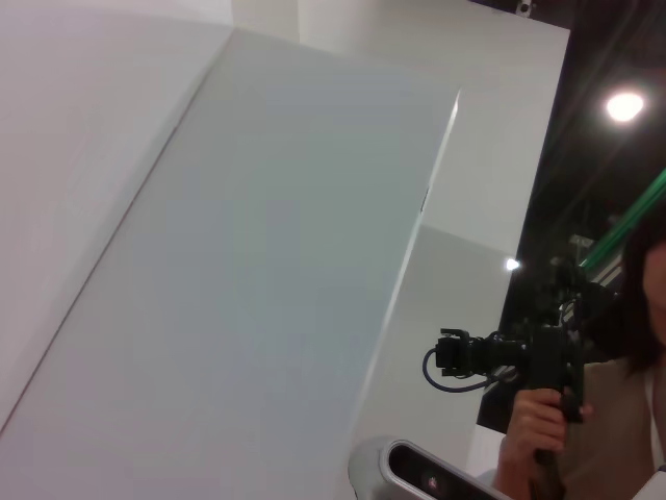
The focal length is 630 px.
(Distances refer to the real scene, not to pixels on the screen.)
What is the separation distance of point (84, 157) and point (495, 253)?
182.5 centimetres

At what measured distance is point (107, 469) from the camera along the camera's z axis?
739 millimetres

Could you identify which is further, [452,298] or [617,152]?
[617,152]

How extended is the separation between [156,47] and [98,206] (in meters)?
0.218

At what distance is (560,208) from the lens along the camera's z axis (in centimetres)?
553.8

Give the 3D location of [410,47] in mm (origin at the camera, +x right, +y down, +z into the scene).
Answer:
(350, -852, 2643)

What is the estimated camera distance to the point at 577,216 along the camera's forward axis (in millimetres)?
5541

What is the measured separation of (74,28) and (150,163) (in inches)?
10.92

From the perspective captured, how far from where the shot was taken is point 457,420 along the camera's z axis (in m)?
2.050

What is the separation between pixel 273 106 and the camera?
0.961 metres

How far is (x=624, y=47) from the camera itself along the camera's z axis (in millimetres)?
4135

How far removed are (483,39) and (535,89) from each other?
311mm

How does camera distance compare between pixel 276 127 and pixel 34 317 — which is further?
pixel 276 127

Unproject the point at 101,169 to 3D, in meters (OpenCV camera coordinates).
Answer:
(-0.278, -0.103, 0.790)

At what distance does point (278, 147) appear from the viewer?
36.73 inches

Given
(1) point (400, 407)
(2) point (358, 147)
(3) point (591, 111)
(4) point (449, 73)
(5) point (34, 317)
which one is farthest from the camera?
(3) point (591, 111)

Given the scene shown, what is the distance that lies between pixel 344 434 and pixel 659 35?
4.117m

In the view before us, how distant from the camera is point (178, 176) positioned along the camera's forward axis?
0.902 m

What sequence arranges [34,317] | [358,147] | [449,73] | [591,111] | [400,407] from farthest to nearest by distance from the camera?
[591,111]
[449,73]
[400,407]
[358,147]
[34,317]

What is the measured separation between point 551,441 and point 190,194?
593 millimetres

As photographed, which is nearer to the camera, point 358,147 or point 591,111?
point 358,147

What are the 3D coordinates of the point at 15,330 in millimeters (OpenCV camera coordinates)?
(-349, 88, 719)

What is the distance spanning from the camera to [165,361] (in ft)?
2.609
